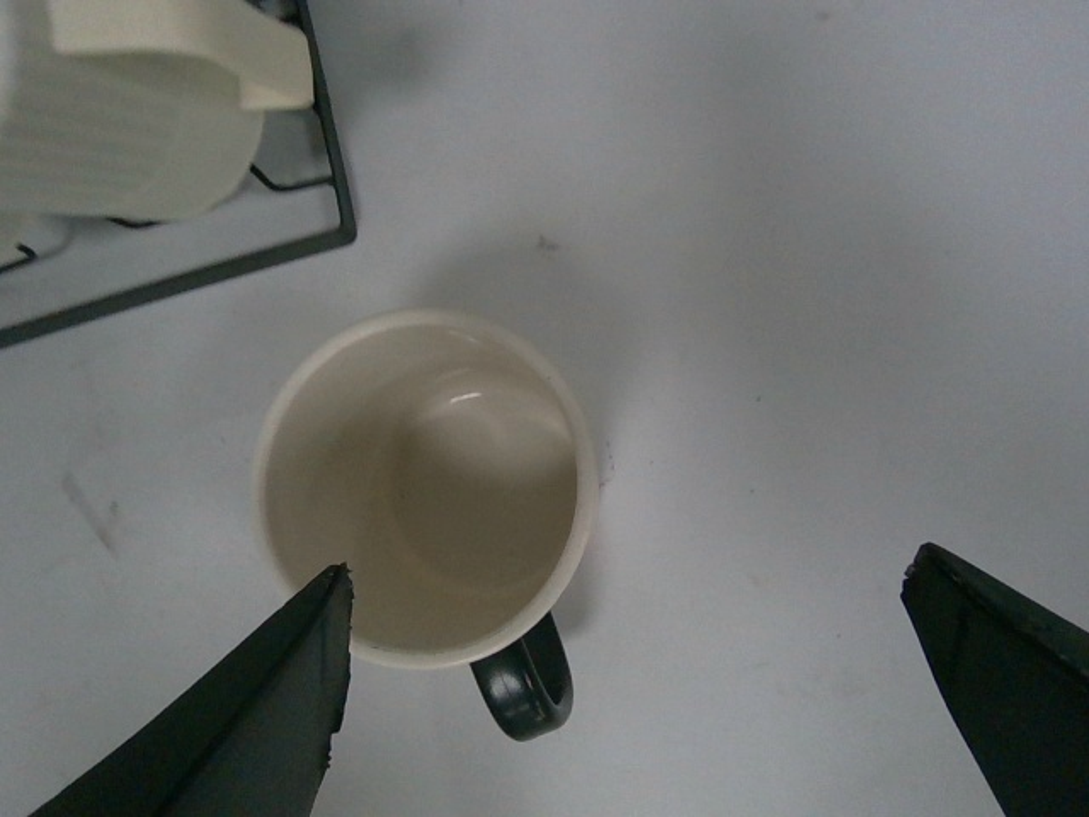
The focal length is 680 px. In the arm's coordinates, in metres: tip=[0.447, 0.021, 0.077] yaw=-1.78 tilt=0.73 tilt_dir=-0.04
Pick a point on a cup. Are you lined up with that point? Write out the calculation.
Cup: pixel (426, 451)
Going straight down, the gripper lands at: (622, 558)
Error right in the image: about -0.076 m
Error up in the image: about 0.040 m
Image right, in the arm's axes = (cos(yaw), sin(yaw)) = (cos(-1.78), sin(-1.78)) = (-0.208, -0.978)
Image up, in the arm's axes = (-sin(yaw), cos(yaw)) = (0.978, -0.208)
Move = error right * image right + error up * image up = -0.076 * (-0.208, -0.978) + 0.040 * (0.978, -0.208) = (0.055, 0.066) m
New position = tip + move = (0.447, 0.021) + (0.055, 0.066) = (0.502, 0.087) m
Length of the move = sqrt(0.055^2 + 0.066^2) = 0.086 m
Lined up (within 0.02 m)? 0.086 >= 0.02, so no
